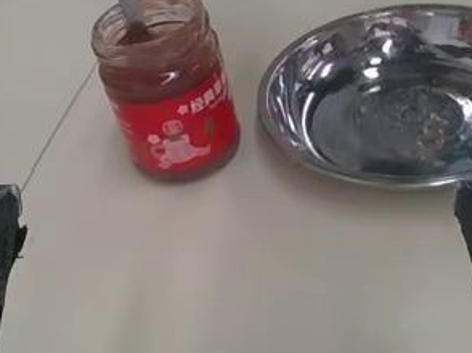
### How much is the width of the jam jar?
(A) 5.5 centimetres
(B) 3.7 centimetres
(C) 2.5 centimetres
A

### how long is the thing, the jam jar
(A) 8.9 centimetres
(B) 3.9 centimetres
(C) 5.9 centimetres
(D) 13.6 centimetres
A

